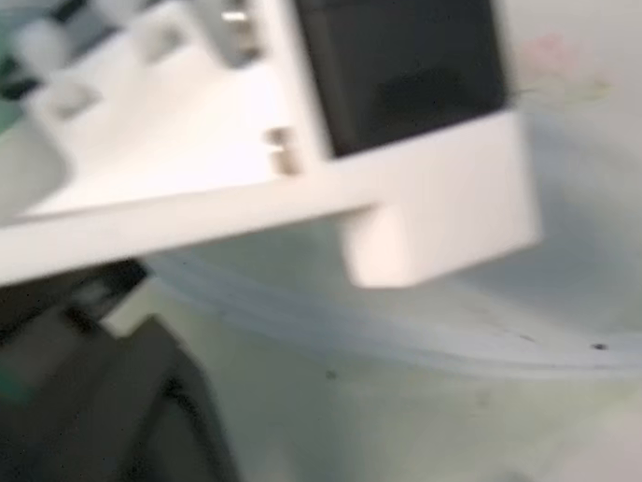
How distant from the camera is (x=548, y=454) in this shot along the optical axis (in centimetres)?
16.2

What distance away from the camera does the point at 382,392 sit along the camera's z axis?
0.189 meters

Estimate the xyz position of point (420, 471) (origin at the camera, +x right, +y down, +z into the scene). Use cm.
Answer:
(2.8, 6.1, 16.8)

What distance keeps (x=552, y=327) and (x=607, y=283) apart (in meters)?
0.025

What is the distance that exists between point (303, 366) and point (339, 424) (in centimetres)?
2.5

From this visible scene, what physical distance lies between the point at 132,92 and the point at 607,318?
0.492ft

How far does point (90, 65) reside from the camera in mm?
107

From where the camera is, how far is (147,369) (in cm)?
11.4

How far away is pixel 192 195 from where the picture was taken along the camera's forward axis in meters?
0.096

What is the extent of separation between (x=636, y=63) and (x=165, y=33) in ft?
0.764

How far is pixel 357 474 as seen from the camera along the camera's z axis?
172 millimetres

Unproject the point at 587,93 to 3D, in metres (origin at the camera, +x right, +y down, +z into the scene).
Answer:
(0.115, -0.057, 0.267)

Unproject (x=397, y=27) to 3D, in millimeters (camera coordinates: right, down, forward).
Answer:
(12, -29, 99)

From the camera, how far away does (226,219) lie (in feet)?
0.315

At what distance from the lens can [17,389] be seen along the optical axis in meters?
0.089

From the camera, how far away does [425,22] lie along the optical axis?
0.100 metres
